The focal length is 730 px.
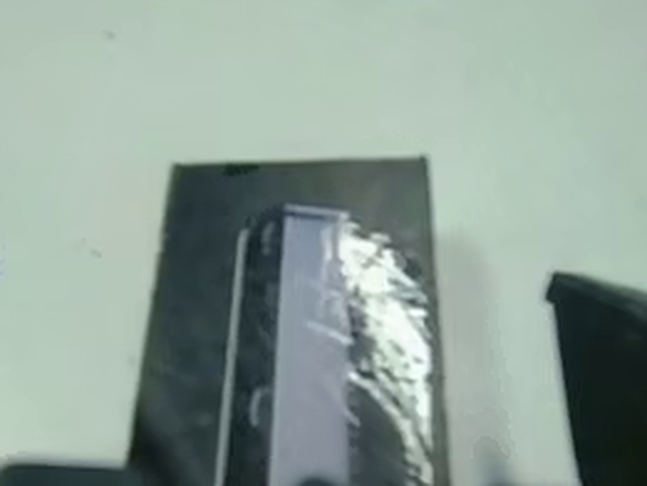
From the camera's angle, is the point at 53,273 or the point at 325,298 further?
the point at 53,273

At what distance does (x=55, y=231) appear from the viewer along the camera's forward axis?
17.7 centimetres

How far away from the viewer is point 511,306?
0.160 m

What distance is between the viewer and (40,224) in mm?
179

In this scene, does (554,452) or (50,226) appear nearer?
(554,452)

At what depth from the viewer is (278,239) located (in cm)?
14.2

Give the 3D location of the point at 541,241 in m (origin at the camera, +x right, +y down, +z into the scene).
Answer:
(0.049, 0.000, 0.170)

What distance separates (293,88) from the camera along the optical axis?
20.3 centimetres

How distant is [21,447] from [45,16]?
0.140 m

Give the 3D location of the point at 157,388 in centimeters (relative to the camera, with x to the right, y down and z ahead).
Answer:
(-2.9, 2.5, 12.4)

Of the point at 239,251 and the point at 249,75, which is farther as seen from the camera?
the point at 249,75

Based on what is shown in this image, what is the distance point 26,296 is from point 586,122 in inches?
5.58

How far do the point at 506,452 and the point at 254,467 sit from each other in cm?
5.3

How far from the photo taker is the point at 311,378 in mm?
125

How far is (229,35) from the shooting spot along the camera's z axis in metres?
0.216

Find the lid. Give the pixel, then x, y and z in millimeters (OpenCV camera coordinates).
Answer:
(306, 353), at (-3, 19, 128)

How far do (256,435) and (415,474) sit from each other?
0.027 m

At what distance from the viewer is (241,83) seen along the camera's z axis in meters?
0.205
